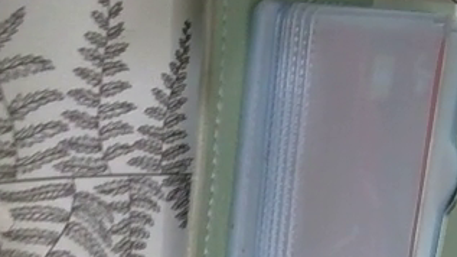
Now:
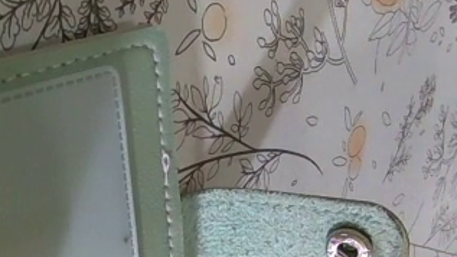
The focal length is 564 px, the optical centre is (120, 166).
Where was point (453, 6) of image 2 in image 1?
out of view
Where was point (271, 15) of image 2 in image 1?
out of view
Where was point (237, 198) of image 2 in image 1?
out of view
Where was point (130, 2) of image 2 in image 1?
out of view
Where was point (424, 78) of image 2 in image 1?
out of view
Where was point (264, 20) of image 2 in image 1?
out of view
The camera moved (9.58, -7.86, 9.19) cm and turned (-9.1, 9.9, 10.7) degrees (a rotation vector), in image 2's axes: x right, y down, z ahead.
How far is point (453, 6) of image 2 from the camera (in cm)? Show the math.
In image 1: out of view, so can't triangulate
Depth by eye ~ 23.7 cm
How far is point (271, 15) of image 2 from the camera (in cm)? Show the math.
In image 1: out of view, so can't triangulate
Depth by eye ~ 14.6 cm
